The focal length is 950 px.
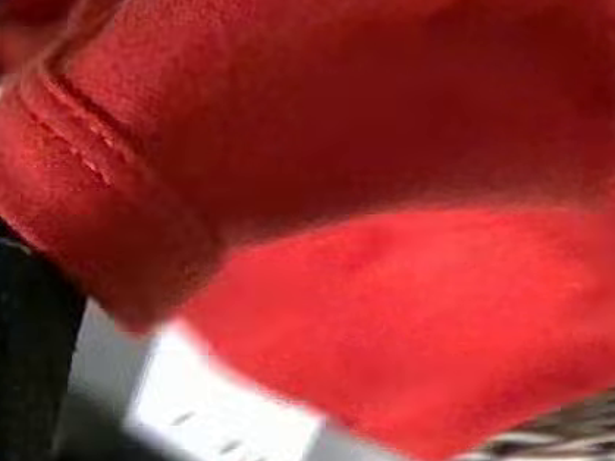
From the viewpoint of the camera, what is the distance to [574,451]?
1.238 ft

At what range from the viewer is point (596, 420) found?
1.236 ft

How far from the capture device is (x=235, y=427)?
525 millimetres

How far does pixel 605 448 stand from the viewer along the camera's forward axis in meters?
0.371
